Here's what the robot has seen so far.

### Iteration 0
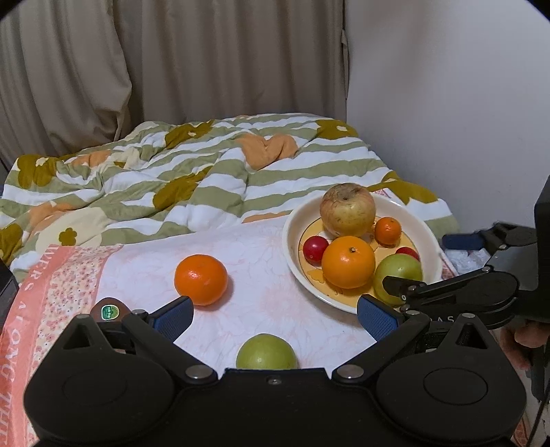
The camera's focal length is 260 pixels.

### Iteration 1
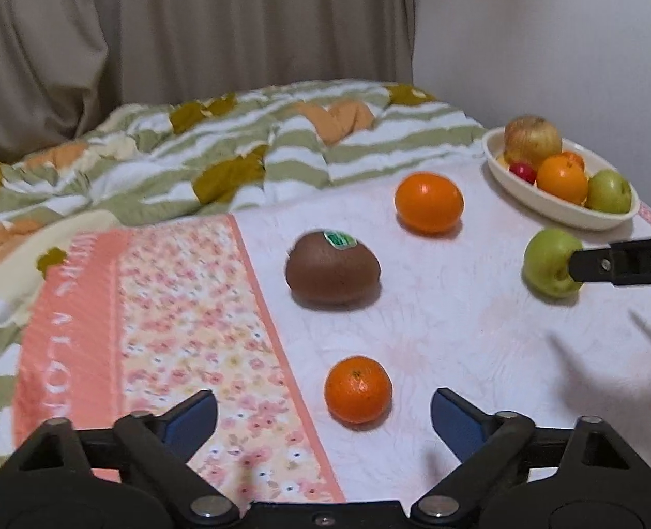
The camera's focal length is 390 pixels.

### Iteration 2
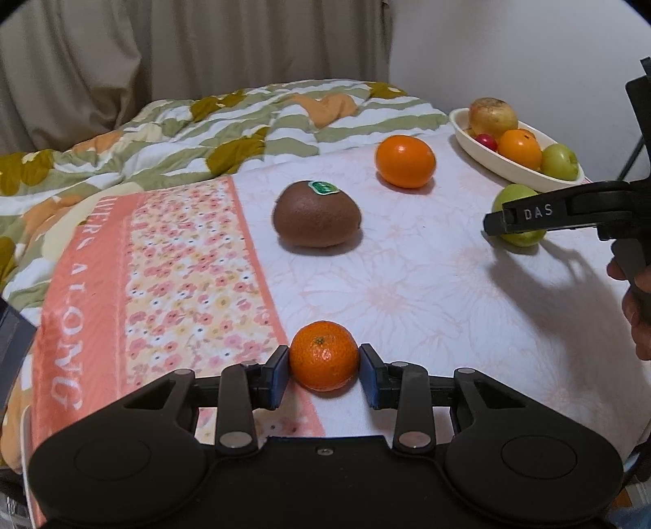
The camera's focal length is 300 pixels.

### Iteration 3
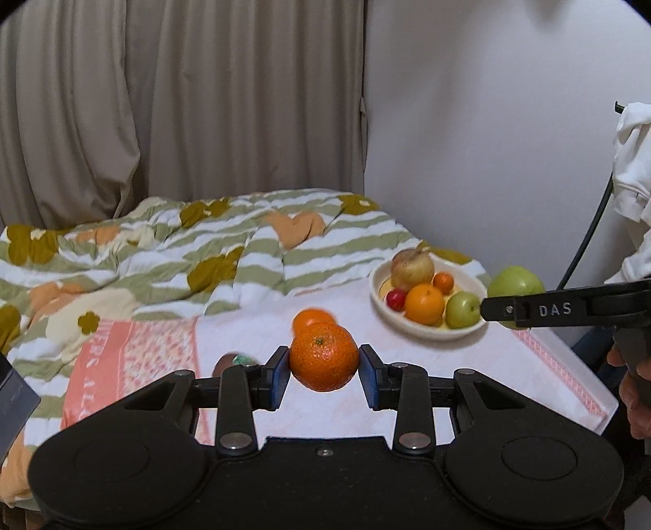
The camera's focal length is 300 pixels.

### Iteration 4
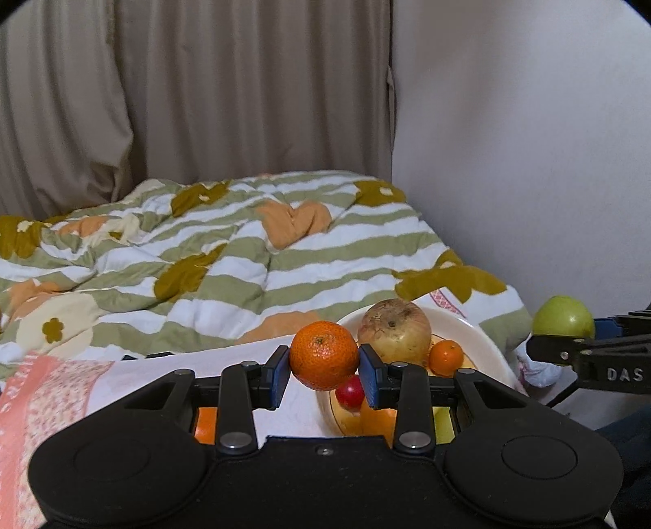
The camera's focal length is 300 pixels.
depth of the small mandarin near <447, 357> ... 11.0 in
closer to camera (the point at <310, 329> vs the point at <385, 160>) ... the point at <310, 329>
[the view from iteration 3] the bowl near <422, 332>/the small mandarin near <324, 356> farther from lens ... the bowl
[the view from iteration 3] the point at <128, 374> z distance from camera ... 12.7 in
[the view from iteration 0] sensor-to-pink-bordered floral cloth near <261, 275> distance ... 11.8 in
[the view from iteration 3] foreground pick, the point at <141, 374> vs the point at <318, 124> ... the point at <141, 374>
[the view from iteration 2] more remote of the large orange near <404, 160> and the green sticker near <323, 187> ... the large orange
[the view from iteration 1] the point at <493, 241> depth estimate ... 12.4 in
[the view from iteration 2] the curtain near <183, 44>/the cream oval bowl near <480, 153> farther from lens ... the curtain
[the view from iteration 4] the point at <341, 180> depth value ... 43.9 in
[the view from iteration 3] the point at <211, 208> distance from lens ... 47.2 in
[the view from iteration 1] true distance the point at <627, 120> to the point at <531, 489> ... 39.0 in
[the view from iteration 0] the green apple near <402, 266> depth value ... 9.3 in
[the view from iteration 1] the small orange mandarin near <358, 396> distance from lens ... 7.4 in
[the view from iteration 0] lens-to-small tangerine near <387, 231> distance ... 12.1 in
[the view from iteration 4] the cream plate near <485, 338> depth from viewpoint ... 11.5 in
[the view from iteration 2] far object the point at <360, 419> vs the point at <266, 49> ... the point at <266, 49>
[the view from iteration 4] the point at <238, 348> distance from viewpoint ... 13.7 in
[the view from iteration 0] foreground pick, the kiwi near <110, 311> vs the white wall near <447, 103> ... the kiwi
